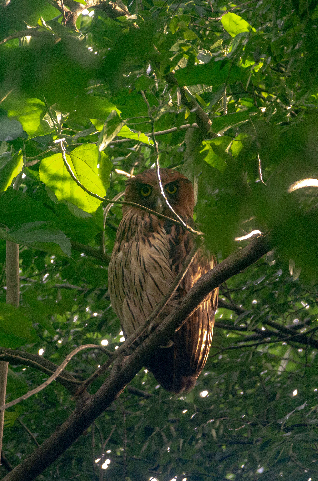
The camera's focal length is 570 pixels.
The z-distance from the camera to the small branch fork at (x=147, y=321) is 101.6 cm.
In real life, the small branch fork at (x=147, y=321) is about 34.9 cm long.
